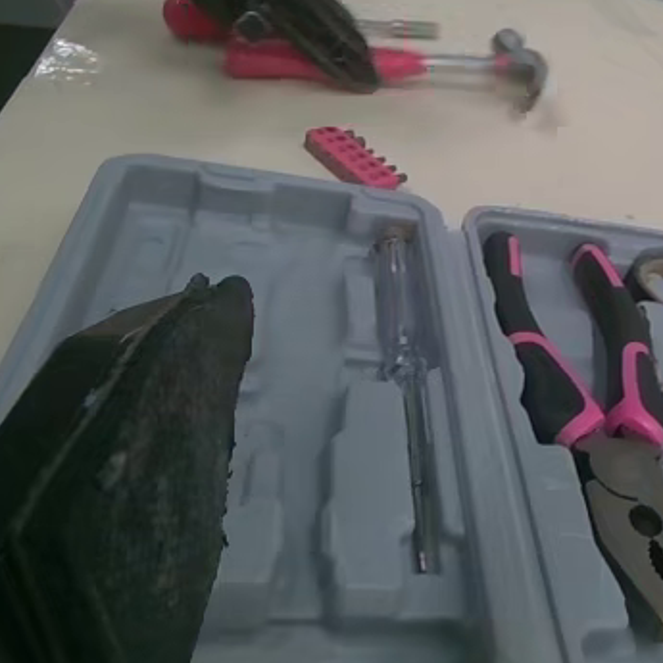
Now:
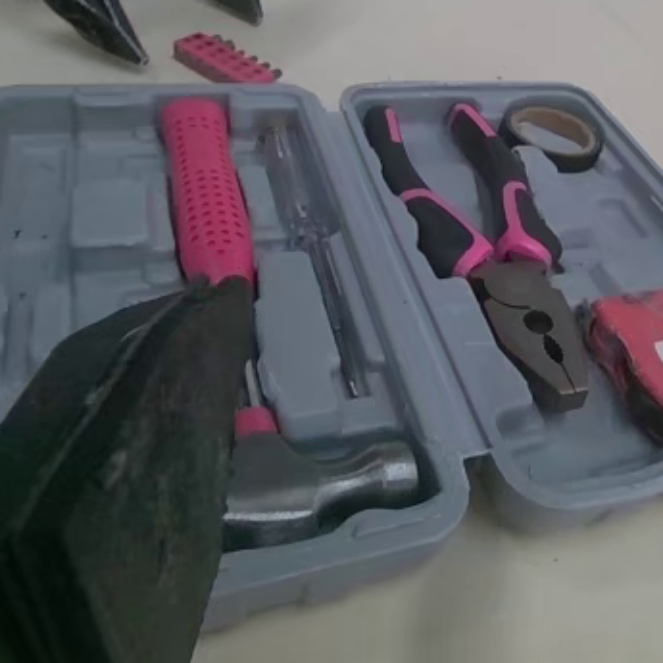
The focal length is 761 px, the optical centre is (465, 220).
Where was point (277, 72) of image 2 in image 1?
[402, 176]
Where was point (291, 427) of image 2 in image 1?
[343, 600]
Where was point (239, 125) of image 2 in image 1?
[355, 229]
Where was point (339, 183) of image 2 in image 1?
[447, 312]
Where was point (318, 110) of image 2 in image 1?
[438, 227]
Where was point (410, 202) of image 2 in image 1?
[519, 346]
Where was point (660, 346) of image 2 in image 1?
out of view
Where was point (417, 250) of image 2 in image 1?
[520, 405]
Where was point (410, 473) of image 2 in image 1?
out of view
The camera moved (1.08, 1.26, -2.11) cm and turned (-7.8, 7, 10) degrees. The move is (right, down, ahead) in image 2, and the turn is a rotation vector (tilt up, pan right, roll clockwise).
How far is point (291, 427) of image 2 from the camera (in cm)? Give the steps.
In image 1: (343, 600)
Lens distortion: small
With the camera's turn undone = (343, 600) rotated by (7.8, -7, -10) degrees = (313, 507)
Disparity in y = 507 − 427 = 80 px
Pixels from centre = 507 − 220 = 287 px
Depth = (focal length × move down − pixels from centre × move ahead) ÷ disparity = (761 × 1.26 − 287 × (-2.11)) ÷ 80 = (958.86 − (-605.57)) ÷ 80 = 1564.43 ÷ 80 = 19.6 cm
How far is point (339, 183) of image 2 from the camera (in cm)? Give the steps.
In image 1: (447, 312)
Lens distortion: small
With the camera's turn undone = (447, 312) rotated by (7.8, -7, -10) degrees = (361, 219)
Disparity in y = 219 − 183 = 36 px
Pixels from centre = 219 − 220 = -1 px
Depth = (focal length × move down − pixels from centre × move ahead) ÷ disparity = (761 × 1.26 − (-1) × (-2.11)) ÷ 36 = (958.86 − 2.11) ÷ 36 = 956.75 ÷ 36 = 26.6 cm
